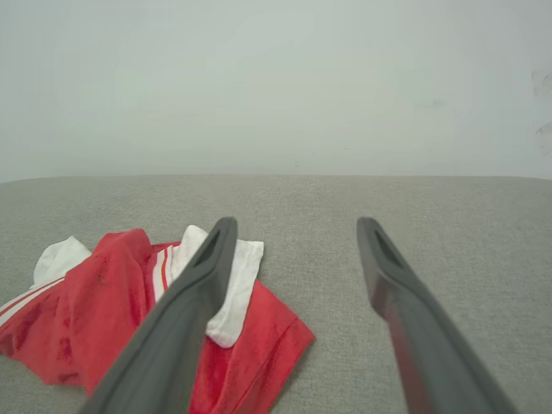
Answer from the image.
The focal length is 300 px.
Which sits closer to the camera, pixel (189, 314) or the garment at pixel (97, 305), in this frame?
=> pixel (189, 314)
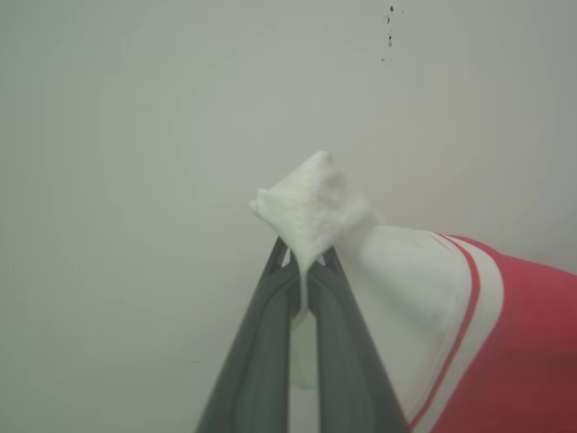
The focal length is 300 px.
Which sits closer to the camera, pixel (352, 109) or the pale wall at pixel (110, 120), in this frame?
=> pale wall at pixel (110, 120)
